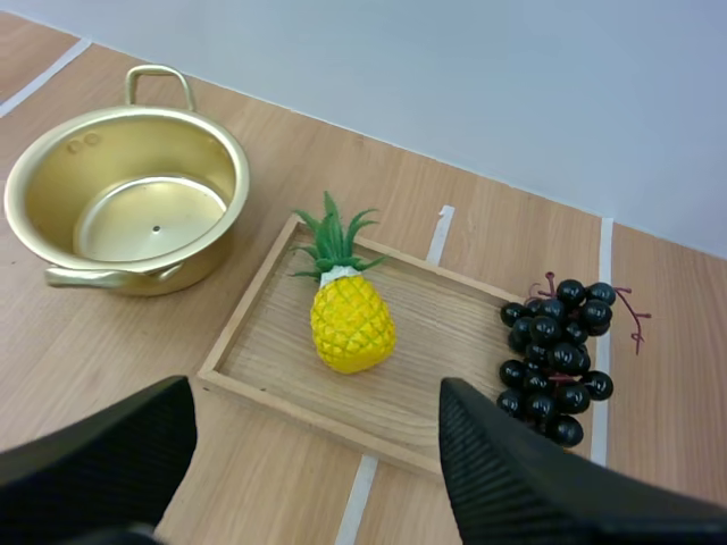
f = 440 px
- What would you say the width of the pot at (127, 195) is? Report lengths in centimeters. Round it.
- 16 cm
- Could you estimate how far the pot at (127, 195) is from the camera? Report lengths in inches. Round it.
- 15 in
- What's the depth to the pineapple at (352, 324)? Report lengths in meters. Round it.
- 0.29 m
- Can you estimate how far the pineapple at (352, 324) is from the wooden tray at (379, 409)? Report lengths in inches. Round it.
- 3 in
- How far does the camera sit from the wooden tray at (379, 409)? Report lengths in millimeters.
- 323 mm
